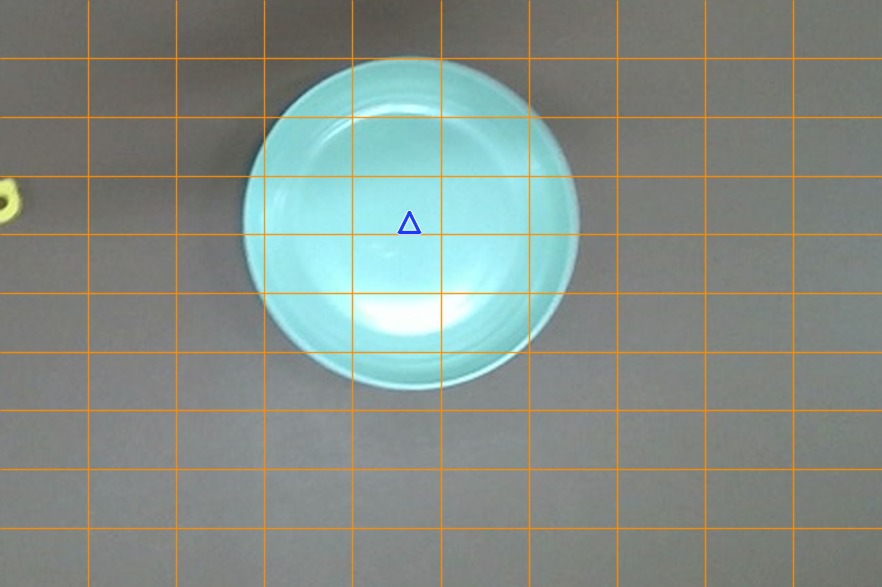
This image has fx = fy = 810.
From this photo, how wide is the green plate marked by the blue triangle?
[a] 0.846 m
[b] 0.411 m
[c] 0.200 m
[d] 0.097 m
c

